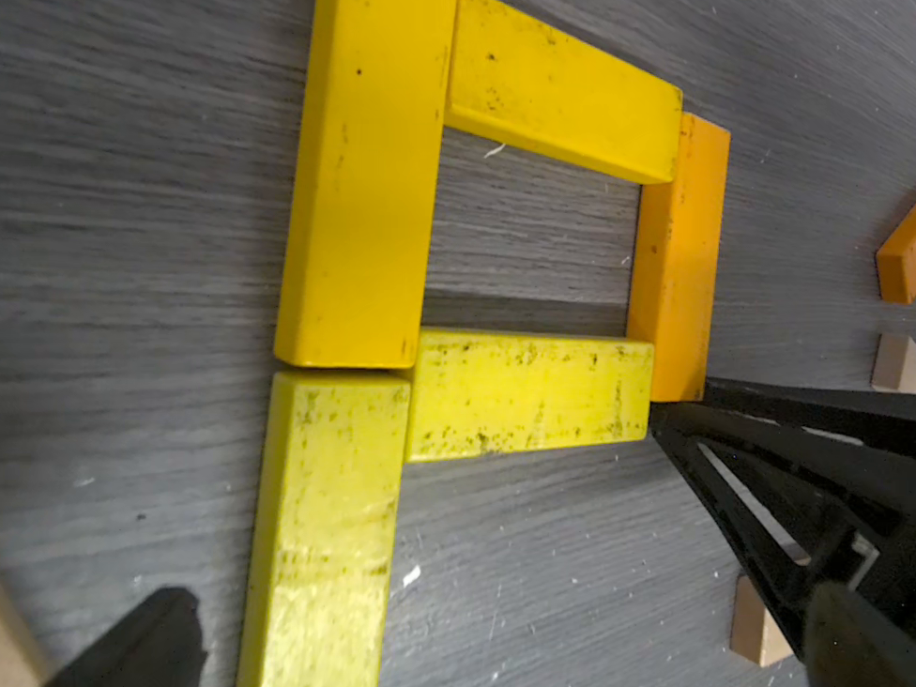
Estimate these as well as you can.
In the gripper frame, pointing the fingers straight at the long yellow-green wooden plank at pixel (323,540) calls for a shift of 1.4 inches left and 0.8 inches down.
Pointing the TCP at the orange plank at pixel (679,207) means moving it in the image up.
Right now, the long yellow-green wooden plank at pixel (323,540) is 2.1 inches from the gripper tips.
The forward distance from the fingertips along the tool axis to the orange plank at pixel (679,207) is 5.2 inches.
